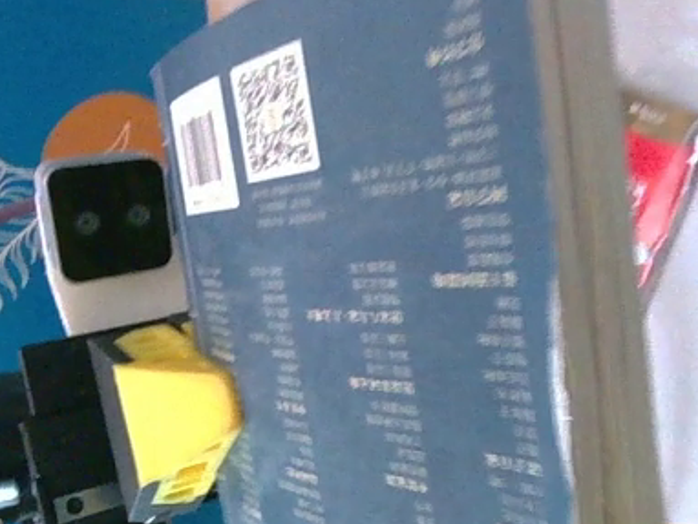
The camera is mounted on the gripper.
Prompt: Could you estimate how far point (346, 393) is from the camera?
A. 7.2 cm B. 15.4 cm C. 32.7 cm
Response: B. 15.4 cm

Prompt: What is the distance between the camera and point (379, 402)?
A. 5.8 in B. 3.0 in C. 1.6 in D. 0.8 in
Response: A. 5.8 in

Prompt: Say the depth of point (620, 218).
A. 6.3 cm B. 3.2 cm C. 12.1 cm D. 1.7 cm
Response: C. 12.1 cm

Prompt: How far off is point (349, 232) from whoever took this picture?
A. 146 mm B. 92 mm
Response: A. 146 mm

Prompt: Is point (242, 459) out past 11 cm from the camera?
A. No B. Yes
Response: B. Yes

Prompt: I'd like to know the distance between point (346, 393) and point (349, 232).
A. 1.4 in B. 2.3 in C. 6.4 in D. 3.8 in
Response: A. 1.4 in

